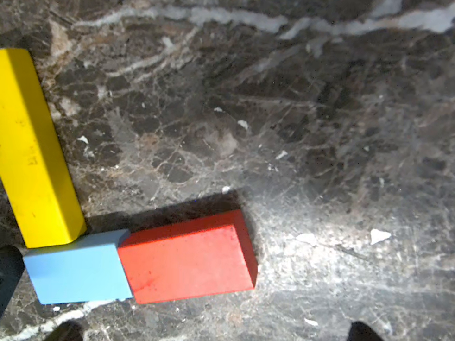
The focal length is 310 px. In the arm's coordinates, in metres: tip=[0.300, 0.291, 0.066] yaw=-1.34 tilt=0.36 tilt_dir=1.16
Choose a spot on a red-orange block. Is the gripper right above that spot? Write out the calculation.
Red-orange block: pixel (187, 258)
Where the gripper would land: (239, 257)
Gap right in the image ~ -0.023 m
Gap up in the image ~ -0.004 m
Image right, in the arm's axes = (cos(yaw), sin(yaw)) = (cos(-1.34), sin(-1.34)) = (0.229, -0.973)
Image up, in the arm's axes = (-sin(yaw), cos(yaw)) = (0.973, 0.229)
Move = gap right * image right + gap up * image up = -0.023 * (0.229, -0.973) + (-0.004) * (0.973, 0.229) = (-0.009, 0.021) m
New position = tip + move = (0.300, 0.291) + (-0.009, 0.021) = (0.291, 0.312) m
Distance to move = sqrt((-0.009)**2 + 0.021**2) = 0.023 m
Lined up (within 0.02 m)? 0.023 >= 0.02, so no
